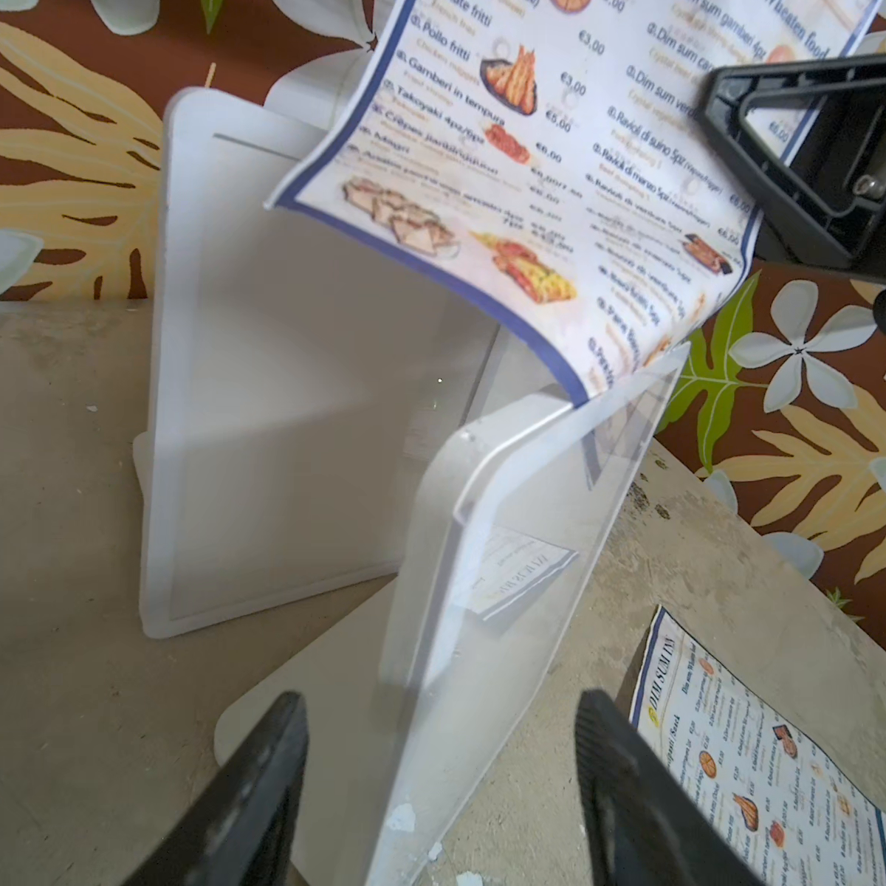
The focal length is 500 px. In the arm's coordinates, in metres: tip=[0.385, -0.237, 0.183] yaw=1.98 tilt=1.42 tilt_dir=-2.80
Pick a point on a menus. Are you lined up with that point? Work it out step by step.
Menus: pixel (514, 161)
Spot straight below the gripper: (410, 765)
Offset right in the picture: about -0.010 m (measured in the arm's xy plane; from this camera angle, the point appears right of the landing spot)
Offset up in the picture: about 0.131 m
Picture right, in the arm's axes = (cos(yaw), sin(yaw)) = (cos(1.98), sin(1.98)) = (-0.398, 0.917)
Picture up, in the arm's axes = (-sin(yaw), cos(yaw)) = (-0.917, -0.398)
Move = offset right * picture right + offset up * picture up = -0.010 * (-0.398, 0.917) + 0.131 * (-0.917, -0.398) = (-0.116, -0.061) m
Goal = tip + move = (0.385, -0.237) + (-0.116, -0.061) = (0.269, -0.298) m
Length of the move = sqrt((-0.116)^2 + (-0.061)^2) = 0.131 m
Lined up (within 0.02 m)? 0.131 >= 0.02, so no
